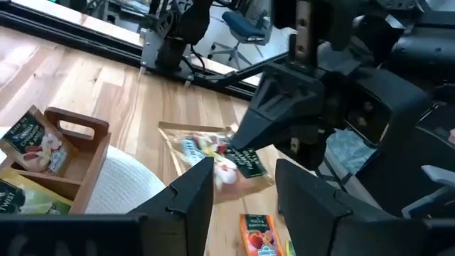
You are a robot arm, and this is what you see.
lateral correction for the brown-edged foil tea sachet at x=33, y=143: left
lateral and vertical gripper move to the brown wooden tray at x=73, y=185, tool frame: left 17.1 cm, down 7.9 cm
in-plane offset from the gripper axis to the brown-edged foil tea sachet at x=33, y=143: left 21.8 cm, down 4.1 cm
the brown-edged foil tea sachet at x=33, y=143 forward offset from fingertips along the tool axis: 12.5 cm
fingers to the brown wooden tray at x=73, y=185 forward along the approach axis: 10.5 cm
